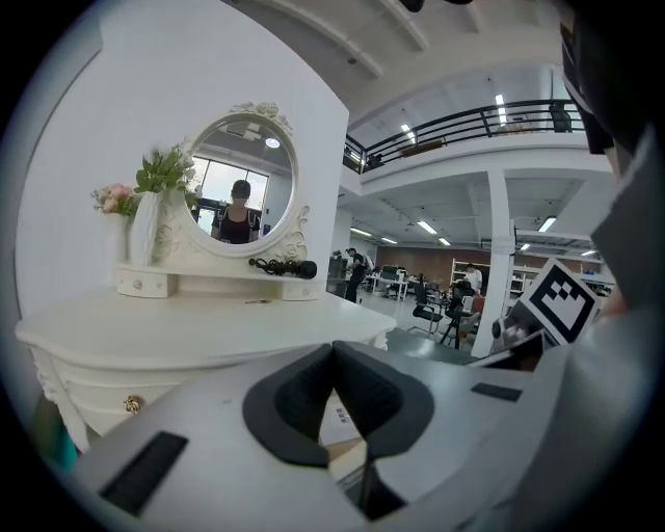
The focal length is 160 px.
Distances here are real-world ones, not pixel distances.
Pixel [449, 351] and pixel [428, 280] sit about 3920 millimetres from each other.
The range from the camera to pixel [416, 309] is 2755 millimetres.
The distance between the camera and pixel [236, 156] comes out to 512 millimetres.
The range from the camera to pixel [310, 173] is 705 millimetres.
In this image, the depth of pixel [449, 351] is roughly 1655 millimetres.
